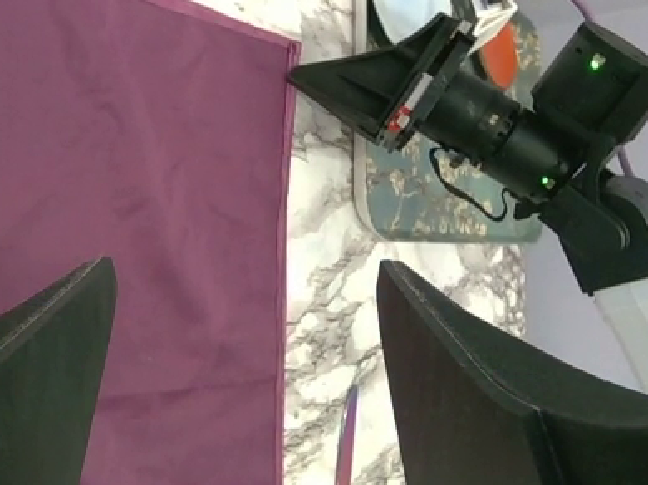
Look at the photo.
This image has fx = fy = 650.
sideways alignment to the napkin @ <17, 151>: Left by 12.7 centimetres.
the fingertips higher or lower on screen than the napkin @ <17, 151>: Lower.
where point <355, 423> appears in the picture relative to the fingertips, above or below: Below.
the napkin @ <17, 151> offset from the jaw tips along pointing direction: 15.2 centimetres.
